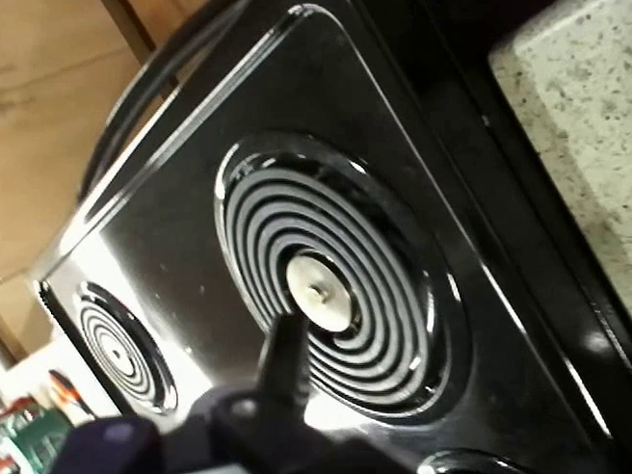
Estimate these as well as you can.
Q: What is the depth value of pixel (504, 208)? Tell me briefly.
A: The range from the camera to pixel (504, 208) is 37.2 cm.
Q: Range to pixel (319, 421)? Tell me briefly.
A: Pixel (319, 421) is at a depth of 59.2 cm.
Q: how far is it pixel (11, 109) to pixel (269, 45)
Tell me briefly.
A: The straight-line distance between pixel (11, 109) and pixel (269, 45) is 160.7 cm.
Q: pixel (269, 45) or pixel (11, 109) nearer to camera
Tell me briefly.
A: Weighing pixel (269, 45) against pixel (11, 109) for camera distance, the nearer is pixel (269, 45).
